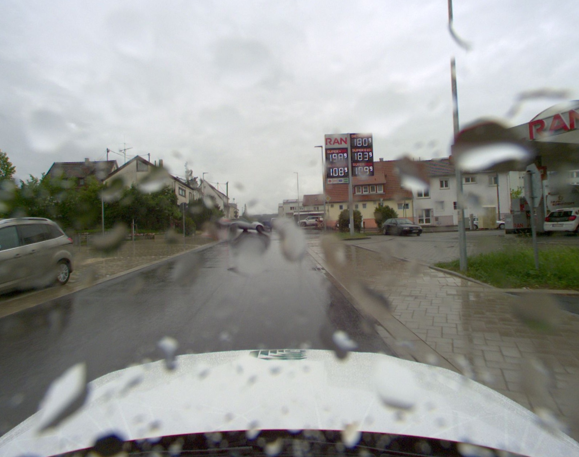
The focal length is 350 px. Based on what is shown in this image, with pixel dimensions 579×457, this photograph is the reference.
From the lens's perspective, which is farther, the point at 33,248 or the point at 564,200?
the point at 564,200

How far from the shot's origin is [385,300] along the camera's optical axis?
6582 mm

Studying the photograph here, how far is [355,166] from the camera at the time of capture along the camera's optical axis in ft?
83.2

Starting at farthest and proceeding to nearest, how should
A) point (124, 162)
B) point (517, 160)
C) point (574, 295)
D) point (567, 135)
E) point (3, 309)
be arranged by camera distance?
point (124, 162)
point (517, 160)
point (567, 135)
point (574, 295)
point (3, 309)

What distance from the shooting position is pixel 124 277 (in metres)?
9.79

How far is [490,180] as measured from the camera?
152 ft

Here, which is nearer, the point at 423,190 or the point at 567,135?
the point at 567,135

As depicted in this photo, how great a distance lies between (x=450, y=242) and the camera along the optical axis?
17803 millimetres

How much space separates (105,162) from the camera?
51806 mm

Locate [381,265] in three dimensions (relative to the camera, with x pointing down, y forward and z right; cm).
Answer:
(110, 1076, 275)

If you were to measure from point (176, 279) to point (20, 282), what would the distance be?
11.1ft

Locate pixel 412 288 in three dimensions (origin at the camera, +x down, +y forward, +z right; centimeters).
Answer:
(122, 743, 252)

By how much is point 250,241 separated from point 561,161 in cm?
2393

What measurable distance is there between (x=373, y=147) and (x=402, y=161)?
28.8 m

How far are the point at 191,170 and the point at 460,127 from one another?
55199 mm

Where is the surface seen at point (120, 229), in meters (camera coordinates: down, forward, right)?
(0.04, 36.24, -18.04)

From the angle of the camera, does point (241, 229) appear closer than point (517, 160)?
No

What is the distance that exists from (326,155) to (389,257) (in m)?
14.1

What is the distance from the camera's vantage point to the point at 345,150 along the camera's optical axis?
83.0 feet

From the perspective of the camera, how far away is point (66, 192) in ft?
124

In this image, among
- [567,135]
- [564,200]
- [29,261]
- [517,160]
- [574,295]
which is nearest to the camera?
[574,295]

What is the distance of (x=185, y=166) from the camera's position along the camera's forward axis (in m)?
59.4

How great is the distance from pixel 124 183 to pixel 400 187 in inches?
1429
